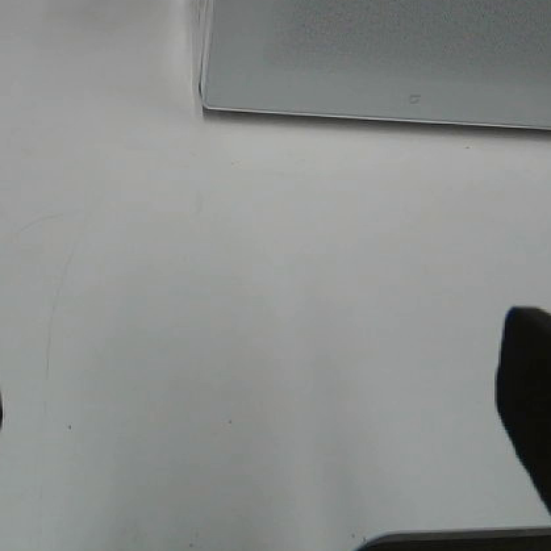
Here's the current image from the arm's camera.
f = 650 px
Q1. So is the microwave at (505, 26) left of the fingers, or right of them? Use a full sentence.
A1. With the gripper as reference, the microwave at (505, 26) sits to the right.

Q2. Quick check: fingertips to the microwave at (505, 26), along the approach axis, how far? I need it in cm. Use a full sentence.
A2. Ignoring sideways offset, the microwave at (505, 26) is ahead of the fingertips along the gripper's axis by 39.2 cm.

